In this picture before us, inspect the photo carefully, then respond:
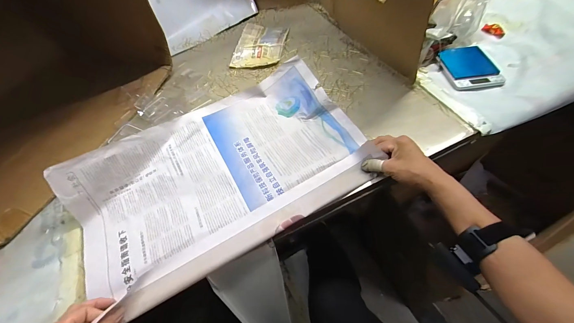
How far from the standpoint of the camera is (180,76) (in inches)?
27.50

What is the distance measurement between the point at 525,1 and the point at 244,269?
3.487ft

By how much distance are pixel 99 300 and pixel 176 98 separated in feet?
1.425

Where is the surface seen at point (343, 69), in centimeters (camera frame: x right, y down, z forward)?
(14.4, -23.4, 63.9)

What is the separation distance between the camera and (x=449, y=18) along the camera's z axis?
0.588 metres

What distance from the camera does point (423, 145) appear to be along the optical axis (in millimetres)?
493

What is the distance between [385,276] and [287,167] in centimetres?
84.4

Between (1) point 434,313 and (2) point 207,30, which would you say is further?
(1) point 434,313

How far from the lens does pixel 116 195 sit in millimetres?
485

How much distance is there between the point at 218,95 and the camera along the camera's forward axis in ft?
2.112

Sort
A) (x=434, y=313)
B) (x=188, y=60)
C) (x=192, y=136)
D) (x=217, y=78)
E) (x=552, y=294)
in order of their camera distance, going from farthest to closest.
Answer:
1. (x=434, y=313)
2. (x=188, y=60)
3. (x=217, y=78)
4. (x=192, y=136)
5. (x=552, y=294)

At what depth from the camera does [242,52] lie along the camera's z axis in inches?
28.11

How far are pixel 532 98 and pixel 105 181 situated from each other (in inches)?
34.12

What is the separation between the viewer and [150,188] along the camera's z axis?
0.490 metres

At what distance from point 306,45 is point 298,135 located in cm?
33.6

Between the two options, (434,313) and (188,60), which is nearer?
(188,60)

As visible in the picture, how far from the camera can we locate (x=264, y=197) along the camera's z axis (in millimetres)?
441

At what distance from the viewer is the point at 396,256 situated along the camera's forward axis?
106.3cm

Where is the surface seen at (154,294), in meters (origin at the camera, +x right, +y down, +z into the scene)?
(-0.198, 0.198, 0.373)

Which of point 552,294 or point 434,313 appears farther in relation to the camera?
point 434,313

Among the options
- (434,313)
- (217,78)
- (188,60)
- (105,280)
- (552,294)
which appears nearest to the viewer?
(552,294)

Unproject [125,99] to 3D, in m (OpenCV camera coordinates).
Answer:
(-0.408, -0.157, 0.631)

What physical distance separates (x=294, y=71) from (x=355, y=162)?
0.822ft
